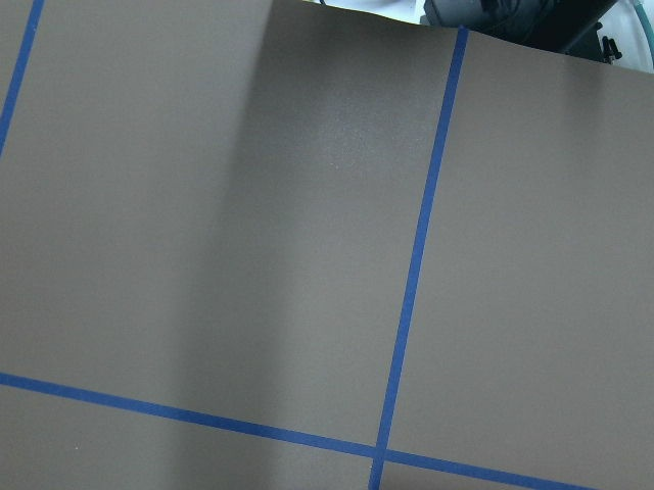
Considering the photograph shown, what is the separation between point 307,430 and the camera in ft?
1.389

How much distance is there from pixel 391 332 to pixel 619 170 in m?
0.268

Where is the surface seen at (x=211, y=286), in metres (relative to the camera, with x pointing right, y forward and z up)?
(-0.106, 0.431, -0.039)

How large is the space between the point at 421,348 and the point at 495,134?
0.214 m

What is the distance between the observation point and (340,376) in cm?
42.8

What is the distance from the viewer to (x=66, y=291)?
1.398 feet

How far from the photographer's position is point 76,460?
416mm

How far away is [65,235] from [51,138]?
0.302ft

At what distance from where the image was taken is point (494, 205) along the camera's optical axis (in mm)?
444

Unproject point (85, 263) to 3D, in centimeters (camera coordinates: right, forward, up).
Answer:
(-22.0, 42.9, -1.9)

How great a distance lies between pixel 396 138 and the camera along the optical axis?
17.56 inches

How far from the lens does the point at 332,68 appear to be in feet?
1.474

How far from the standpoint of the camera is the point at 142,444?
418 mm

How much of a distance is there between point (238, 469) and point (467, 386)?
0.219 meters

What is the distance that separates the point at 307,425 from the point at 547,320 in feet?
0.790

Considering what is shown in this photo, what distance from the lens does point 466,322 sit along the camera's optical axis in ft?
1.426

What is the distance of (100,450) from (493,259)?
1.294ft

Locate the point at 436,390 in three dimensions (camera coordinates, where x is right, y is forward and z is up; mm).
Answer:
(100, 429, -134)

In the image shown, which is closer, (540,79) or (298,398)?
(298,398)
